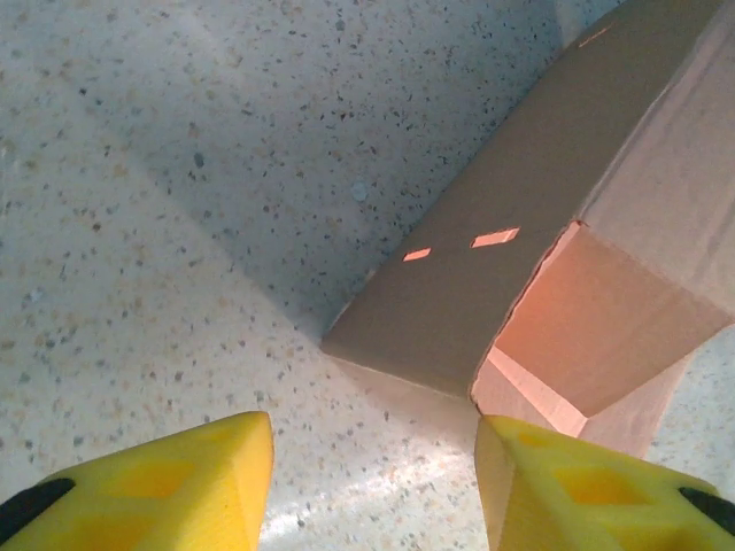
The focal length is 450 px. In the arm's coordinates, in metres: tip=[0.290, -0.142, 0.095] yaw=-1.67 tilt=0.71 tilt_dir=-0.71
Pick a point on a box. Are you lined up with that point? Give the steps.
Box: pixel (563, 284)
Spot straight below the gripper: (275, 384)
Gap right in the picture: about 0.054 m
Gap up in the picture: about 0.035 m
Picture right, in the arm's axes = (cos(yaw), sin(yaw)) = (cos(-1.67), sin(-1.67)) = (-0.099, -0.995)
Picture up, in the arm's axes = (-sin(yaw), cos(yaw)) = (0.995, -0.099)
Move = gap right * picture right + gap up * picture up = 0.054 * (-0.099, -0.995) + 0.035 * (0.995, -0.099) = (0.029, -0.057) m
Goal = tip + move = (0.290, -0.142) + (0.029, -0.057) = (0.319, -0.199) m
Distance to move = sqrt(0.029^2 + (-0.057)^2) = 0.064 m
Lined up (within 0.02 m)? 0.064 >= 0.02, so no
